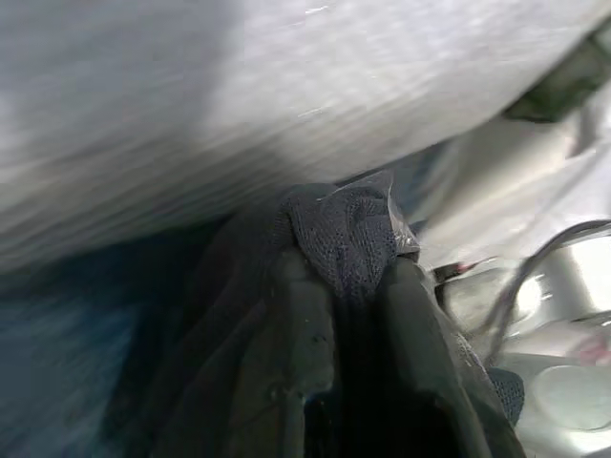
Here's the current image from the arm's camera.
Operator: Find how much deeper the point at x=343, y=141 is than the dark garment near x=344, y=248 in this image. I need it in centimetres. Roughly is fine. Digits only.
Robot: 9
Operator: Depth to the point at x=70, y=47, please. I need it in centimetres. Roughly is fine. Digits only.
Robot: 8
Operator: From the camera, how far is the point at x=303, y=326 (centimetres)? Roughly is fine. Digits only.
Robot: 6
